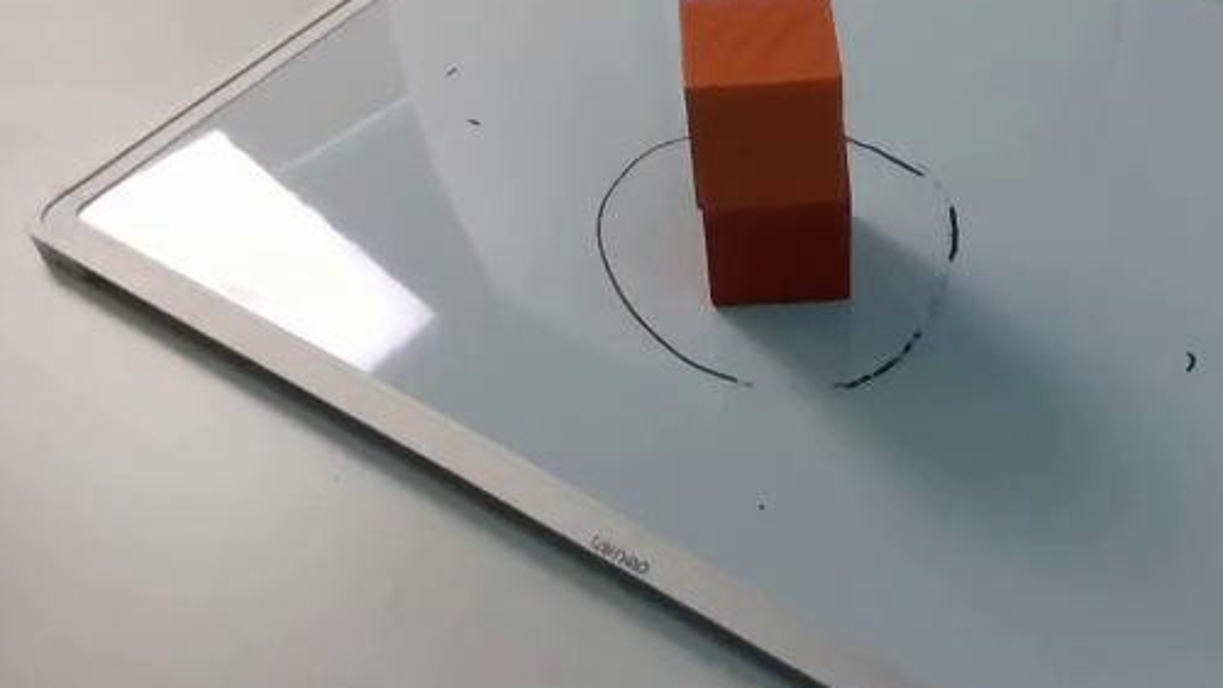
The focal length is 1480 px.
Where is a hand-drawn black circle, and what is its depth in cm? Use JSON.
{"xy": [948, 208], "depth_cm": 55.6}
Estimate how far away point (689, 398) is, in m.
0.500
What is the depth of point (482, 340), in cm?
52.4
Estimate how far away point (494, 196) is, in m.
0.573
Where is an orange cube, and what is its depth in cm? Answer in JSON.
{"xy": [760, 50], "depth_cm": 46.0}
